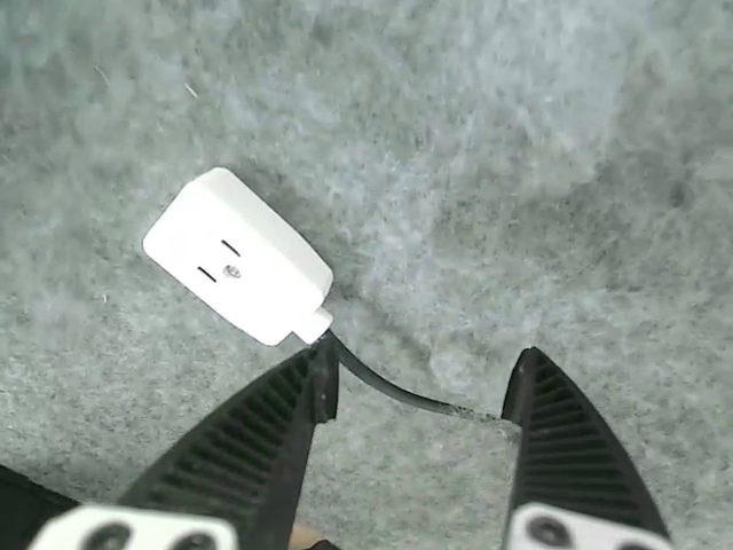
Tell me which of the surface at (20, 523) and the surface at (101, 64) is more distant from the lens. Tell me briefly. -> Looks like the surface at (20, 523).
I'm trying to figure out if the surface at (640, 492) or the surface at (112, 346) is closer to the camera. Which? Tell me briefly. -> It looks like the surface at (640, 492) is nearer.
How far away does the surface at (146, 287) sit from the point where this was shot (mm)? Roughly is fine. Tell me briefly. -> It's roughly 174 mm from the lens.
